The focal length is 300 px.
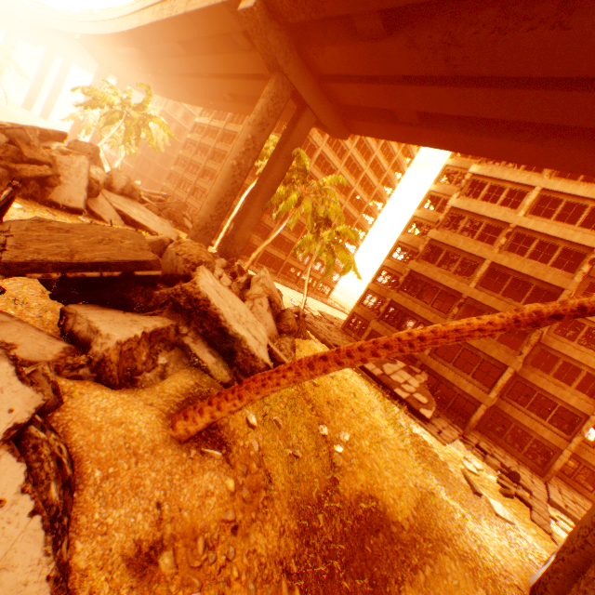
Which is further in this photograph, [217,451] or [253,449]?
[253,449]

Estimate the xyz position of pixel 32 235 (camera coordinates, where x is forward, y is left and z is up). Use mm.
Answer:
(6062, 5409, 1260)

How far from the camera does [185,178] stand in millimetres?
47656

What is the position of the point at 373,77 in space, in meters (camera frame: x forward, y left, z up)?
(18.03, -4.59, 13.33)

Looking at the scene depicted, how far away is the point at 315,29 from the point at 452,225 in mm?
18388

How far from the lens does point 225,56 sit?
2497 cm

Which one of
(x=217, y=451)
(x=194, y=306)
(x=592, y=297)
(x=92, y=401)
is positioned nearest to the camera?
(x=592, y=297)

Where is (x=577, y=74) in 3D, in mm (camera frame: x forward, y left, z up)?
(11109, -10467, 8315)

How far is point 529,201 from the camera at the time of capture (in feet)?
69.9

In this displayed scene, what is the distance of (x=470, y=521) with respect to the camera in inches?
453

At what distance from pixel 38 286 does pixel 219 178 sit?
16.0m

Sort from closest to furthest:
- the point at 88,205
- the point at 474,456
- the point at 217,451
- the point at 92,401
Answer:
the point at 92,401, the point at 217,451, the point at 88,205, the point at 474,456

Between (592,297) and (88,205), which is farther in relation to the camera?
(88,205)

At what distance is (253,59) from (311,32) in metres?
6.84

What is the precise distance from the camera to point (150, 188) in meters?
64.6

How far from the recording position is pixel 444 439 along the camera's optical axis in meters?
17.5

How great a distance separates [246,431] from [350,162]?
4776cm

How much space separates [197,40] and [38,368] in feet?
117

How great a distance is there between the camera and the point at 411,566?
341 inches

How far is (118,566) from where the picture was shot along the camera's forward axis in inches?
142

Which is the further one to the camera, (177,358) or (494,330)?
(177,358)

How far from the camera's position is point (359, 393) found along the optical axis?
45.9ft

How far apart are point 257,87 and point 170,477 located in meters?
31.3
